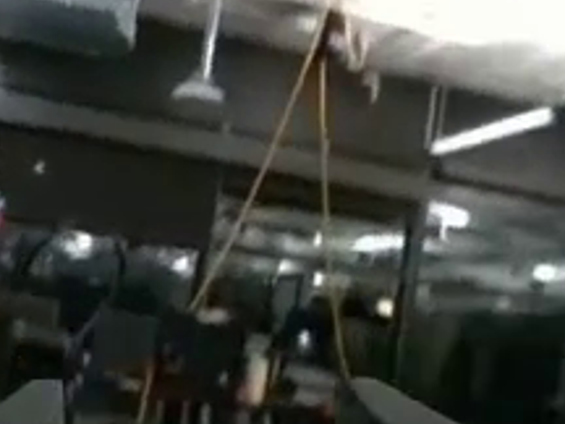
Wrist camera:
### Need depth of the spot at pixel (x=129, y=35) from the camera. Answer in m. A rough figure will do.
About 3.90 m.

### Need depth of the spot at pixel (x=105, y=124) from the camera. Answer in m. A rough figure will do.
About 3.94 m.

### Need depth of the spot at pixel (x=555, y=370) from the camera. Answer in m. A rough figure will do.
About 4.59 m.

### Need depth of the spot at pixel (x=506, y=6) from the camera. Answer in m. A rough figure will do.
About 4.15 m.

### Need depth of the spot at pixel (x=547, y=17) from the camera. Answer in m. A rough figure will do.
About 4.20 m.

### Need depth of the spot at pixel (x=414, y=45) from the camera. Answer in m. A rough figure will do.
About 4.44 m.

